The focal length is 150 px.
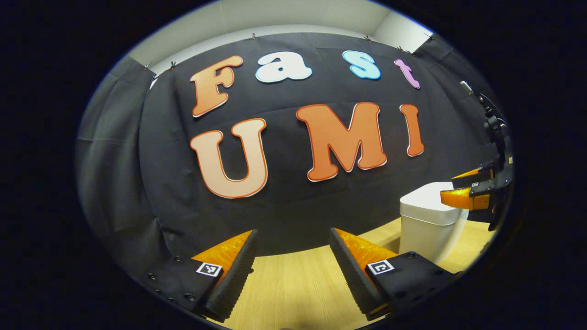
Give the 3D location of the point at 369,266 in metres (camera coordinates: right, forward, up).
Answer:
(0.047, 0.062, -0.068)

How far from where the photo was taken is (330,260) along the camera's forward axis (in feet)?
1.529

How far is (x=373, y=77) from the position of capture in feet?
1.647

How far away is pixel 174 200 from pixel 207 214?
6.11 inches

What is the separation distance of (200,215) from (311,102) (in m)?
0.663

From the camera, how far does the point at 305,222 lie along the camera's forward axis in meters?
0.517

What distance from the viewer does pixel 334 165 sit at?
509 millimetres

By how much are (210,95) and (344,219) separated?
797 mm

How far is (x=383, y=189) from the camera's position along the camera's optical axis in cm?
53.3

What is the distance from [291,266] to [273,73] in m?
0.894

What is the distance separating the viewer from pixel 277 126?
497 mm

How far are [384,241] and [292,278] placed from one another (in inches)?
16.78

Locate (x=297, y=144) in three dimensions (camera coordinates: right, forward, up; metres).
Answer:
(0.015, 0.502, 0.097)

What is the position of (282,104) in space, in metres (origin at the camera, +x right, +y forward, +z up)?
(-0.041, 0.491, 0.266)

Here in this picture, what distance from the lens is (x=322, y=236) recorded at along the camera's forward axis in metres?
0.527

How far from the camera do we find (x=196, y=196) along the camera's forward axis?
0.478m

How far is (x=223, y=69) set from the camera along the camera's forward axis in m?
0.453

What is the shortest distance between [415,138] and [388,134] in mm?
195
